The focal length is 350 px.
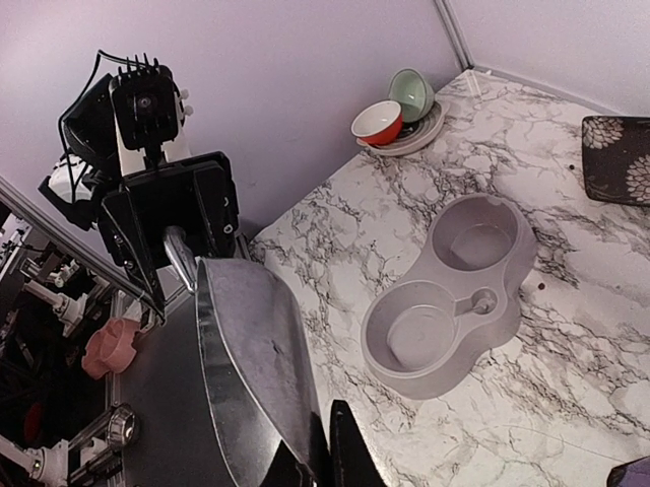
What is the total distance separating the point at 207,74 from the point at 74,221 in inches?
14.61

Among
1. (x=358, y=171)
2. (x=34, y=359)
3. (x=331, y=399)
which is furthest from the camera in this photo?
(x=34, y=359)

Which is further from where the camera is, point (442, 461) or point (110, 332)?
point (110, 332)

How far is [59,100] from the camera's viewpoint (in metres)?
0.517

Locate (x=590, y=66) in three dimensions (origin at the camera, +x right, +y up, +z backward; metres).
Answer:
(0.500, 0.319, -0.447)

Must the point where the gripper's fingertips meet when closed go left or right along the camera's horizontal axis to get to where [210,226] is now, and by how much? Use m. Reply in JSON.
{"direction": "left", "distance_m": 0.063}

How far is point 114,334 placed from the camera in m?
0.872

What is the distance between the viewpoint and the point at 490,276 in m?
0.385

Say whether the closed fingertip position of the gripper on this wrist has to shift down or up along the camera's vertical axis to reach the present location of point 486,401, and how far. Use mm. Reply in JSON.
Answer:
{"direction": "down", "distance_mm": 135}

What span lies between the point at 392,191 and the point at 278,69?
0.340 m

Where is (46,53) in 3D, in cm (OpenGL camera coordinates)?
(-51.2, 35.6, -45.8)

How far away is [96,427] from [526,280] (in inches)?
38.96

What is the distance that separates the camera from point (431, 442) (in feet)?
1.153

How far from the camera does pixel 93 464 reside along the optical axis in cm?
61.7

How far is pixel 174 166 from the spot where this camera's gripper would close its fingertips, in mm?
193

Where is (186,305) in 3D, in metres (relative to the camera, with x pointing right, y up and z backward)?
(-0.314, -0.156, -0.797)

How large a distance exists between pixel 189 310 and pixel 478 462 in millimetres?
679

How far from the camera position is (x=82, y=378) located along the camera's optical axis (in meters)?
2.475

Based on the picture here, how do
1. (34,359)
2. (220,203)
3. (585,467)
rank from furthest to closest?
(34,359), (585,467), (220,203)

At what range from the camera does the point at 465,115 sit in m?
0.659

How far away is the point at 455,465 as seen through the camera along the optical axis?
0.320m

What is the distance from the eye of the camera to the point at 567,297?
1.172 feet

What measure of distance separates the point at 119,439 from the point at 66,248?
1.488ft

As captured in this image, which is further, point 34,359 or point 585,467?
point 34,359

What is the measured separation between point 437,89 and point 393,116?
0.801ft

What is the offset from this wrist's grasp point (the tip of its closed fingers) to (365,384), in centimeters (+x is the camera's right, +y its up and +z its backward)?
(6.5, -14.3, -35.5)

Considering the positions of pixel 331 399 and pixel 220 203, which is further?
pixel 331 399
